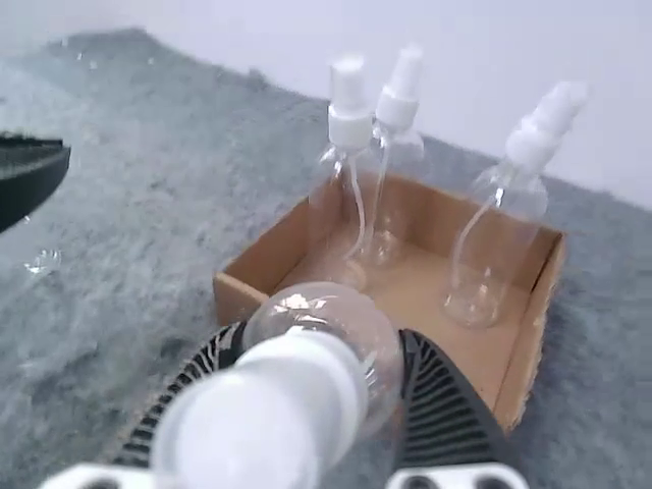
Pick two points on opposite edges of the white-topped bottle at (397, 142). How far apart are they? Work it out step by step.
Actual span ≈ 14.2 cm
Opposite edges: (391, 261), (403, 49)
Span in pixels = √((403 − 391)² + (261 − 49)²) = 212 px
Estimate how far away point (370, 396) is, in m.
0.11
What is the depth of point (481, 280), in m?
0.29
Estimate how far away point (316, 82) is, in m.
0.55
